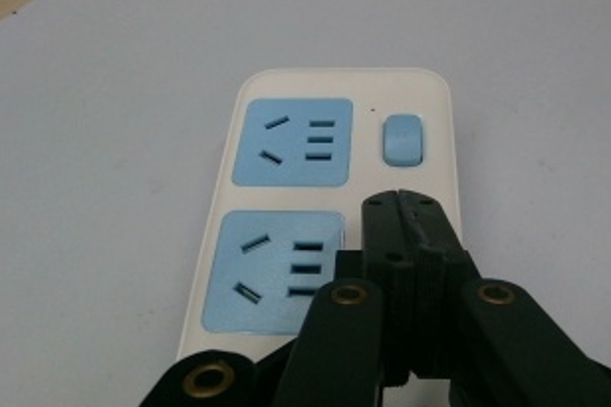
Q1. Keeping the camera still, which direction would the blue switch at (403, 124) have to move to be centred left-to-right in the image? Answer left or right.
A1. left

Q2. Given a maximum jaw aperture of 0.025 m, is the blue switch too wide to be grasped between the jaws?
A2. no

